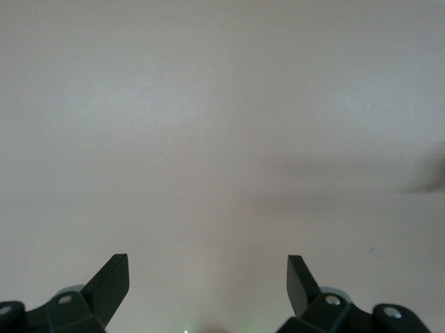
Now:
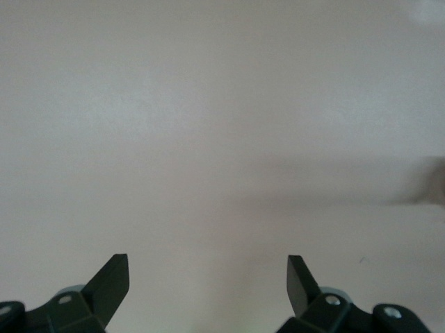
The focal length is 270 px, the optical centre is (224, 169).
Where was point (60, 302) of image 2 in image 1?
on the gripper
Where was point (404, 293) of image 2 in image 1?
[417, 285]
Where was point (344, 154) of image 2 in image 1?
[353, 140]
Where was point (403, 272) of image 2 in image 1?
[416, 263]
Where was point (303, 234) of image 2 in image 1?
[310, 223]
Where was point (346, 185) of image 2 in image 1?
[355, 172]
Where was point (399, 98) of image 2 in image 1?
[412, 81]
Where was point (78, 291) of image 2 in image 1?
on the gripper
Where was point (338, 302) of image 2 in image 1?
on the gripper
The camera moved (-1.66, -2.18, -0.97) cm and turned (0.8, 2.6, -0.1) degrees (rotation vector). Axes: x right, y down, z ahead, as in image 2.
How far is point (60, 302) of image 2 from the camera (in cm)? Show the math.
Match in image 1: it moves with the camera, so can't triangulate
Depth ≈ 10.9 cm
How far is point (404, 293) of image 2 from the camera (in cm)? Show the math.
Match in image 1: (417, 285)
Lens distortion: small
Without the rotation = (417, 285) rotated by (-0.8, -2.6, 0.1) degrees = (400, 286)
Disparity in y = 286 - 293 = -7 px, too small to triangulate
Depth ≈ 69.6 cm
